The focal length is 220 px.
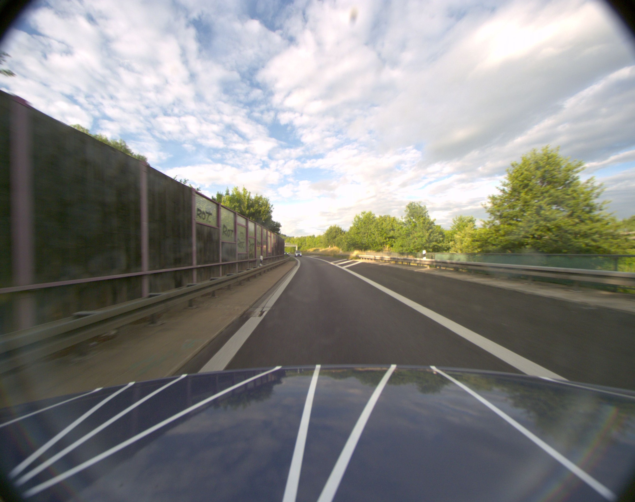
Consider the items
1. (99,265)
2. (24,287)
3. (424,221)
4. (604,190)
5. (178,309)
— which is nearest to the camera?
(24,287)

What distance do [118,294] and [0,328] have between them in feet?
5.24

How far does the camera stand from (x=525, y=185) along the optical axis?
479 inches

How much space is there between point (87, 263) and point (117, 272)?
0.58 metres

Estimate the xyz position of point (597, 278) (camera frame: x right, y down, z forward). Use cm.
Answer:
(686, 61, 548)

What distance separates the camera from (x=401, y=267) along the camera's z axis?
1551 centimetres

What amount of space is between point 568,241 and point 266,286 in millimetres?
14369

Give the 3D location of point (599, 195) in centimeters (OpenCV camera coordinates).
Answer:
(1290, -265, 1027)

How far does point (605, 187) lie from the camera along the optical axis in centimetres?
986

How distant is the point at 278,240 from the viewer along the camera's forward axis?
989 inches

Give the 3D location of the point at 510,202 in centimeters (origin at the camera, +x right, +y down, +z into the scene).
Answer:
(1158, -309, 1348)

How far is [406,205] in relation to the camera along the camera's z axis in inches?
1324

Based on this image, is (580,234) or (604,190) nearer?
(604,190)

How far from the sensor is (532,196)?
11.0m

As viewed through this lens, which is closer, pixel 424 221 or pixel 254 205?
pixel 254 205

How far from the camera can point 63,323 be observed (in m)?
3.30

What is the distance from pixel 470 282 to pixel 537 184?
676 centimetres

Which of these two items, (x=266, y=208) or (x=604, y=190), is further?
(x=266, y=208)

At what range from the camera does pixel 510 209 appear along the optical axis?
12.1 m

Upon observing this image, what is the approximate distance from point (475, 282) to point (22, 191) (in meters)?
11.5

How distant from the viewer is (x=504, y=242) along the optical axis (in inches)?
489

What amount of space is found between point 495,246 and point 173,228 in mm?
14993

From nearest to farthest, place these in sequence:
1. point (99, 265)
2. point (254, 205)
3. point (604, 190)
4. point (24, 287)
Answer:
point (24, 287)
point (99, 265)
point (604, 190)
point (254, 205)
